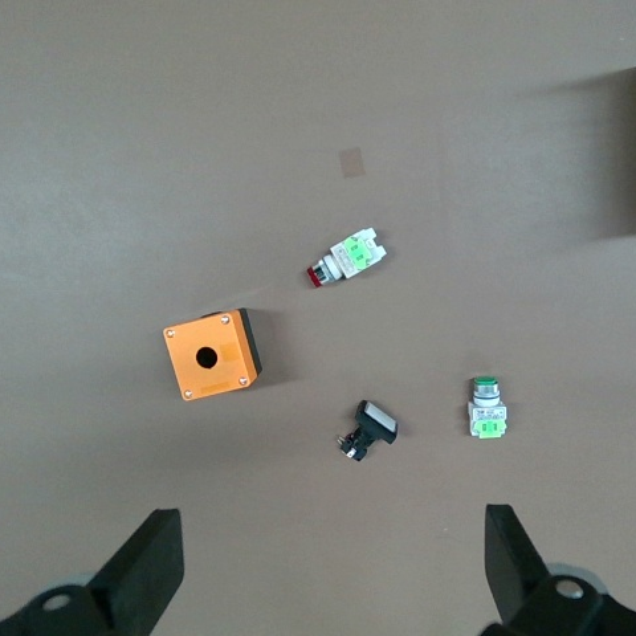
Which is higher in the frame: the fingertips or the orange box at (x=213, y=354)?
The orange box at (x=213, y=354) is higher in the frame.
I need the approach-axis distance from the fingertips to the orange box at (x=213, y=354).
Close to 14 inches.
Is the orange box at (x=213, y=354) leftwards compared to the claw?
Yes
